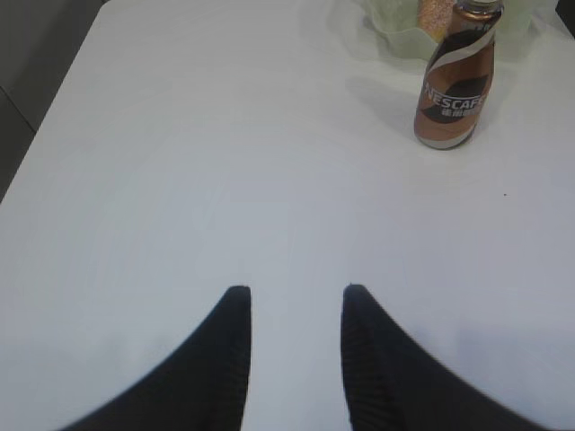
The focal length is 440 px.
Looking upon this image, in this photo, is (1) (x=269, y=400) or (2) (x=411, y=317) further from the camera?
(2) (x=411, y=317)

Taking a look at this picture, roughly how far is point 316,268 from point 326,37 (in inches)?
13.17

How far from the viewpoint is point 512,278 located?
355 mm

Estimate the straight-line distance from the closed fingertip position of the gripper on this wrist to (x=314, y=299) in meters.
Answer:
0.24

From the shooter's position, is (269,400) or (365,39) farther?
(365,39)

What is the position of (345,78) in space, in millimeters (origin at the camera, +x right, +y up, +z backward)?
(67, 143, -519)

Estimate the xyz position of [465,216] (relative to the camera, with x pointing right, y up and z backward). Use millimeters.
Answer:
(157, -14, -394)

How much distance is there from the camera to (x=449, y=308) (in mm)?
344

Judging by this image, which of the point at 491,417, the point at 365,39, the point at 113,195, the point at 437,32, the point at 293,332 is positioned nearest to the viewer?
the point at 491,417

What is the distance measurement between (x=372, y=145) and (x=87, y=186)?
28.9 centimetres

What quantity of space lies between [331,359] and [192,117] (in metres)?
0.30

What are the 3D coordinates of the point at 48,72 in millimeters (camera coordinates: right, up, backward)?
(-358, 192, -668)

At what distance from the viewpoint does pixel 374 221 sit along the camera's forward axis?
1.302 feet

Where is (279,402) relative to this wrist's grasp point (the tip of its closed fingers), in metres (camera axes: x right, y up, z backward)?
(-0.008, -0.110, -0.191)

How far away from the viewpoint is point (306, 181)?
1.408ft

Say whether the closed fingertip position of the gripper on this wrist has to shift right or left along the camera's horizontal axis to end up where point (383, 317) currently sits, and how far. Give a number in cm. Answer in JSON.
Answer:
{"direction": "right", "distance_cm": 1.9}

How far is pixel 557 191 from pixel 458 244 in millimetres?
111

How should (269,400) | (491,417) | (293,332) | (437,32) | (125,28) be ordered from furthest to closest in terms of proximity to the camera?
(125,28), (437,32), (293,332), (269,400), (491,417)

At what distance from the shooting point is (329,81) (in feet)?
1.70

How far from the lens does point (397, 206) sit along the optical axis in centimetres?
40.5

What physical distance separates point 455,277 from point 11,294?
36.9 cm

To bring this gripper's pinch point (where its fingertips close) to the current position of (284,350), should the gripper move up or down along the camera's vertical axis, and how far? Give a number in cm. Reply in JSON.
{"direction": "down", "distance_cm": 8.1}

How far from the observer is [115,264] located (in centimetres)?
38.7

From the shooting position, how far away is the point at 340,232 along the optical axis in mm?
392

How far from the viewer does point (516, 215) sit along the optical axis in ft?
1.28

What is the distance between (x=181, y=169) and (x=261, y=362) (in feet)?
0.70

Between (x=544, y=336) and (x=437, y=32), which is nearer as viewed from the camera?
(x=544, y=336)
